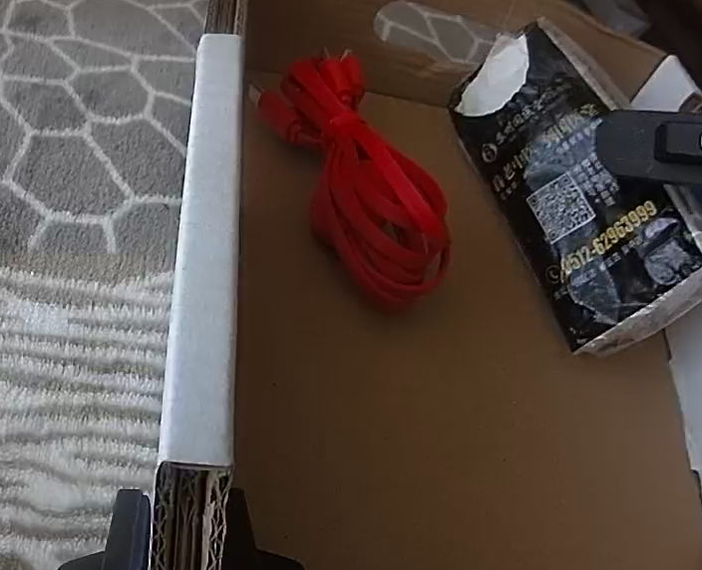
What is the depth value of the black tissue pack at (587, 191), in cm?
17.6 centimeters or so.
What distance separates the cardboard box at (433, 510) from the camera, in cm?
14.0 centimeters or so.
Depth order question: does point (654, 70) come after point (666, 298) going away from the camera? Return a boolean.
True
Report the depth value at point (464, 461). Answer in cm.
Its depth is about 15.0 centimeters.
